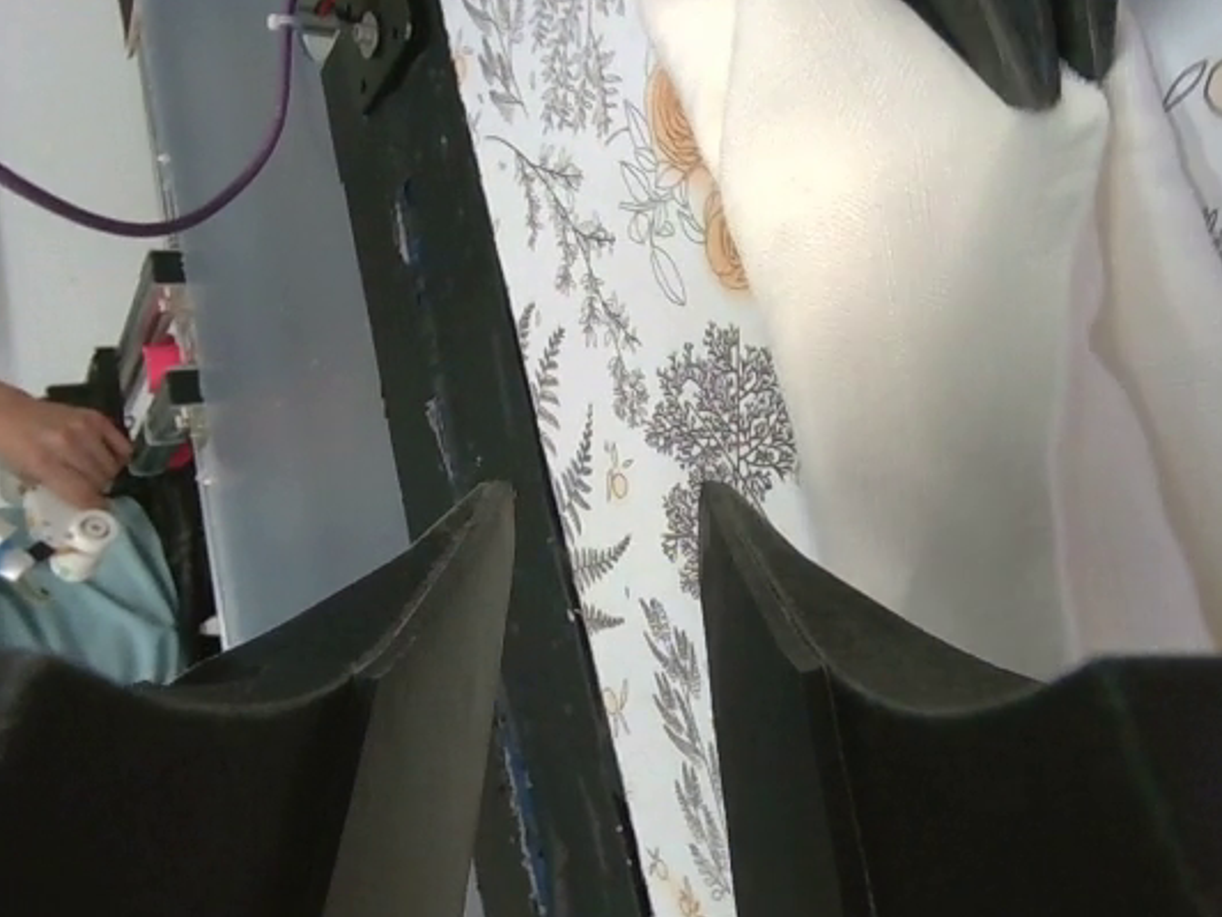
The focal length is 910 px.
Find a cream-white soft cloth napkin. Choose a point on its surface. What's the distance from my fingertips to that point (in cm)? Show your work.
Where the fingertips would meet: pixel (603, 505), depth ~ 14.9 cm
Cream-white soft cloth napkin: pixel (1062, 460), depth ~ 15.0 cm
Ahead = object depth - fingertip depth = 15.0 - 14.9 = 0.1 cm
Right of the fingertips ~ 7.7 cm
Down from the fingertips ~ -0.7 cm
Straight-line distance = sqrt(ahead**2 + right**2 + down**2) = sqrt(0.1**2 + 7.7**2 + (-0.7)**2) = 7.7 cm
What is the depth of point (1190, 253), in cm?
14.3
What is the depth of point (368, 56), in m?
0.398
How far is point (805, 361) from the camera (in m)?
0.191
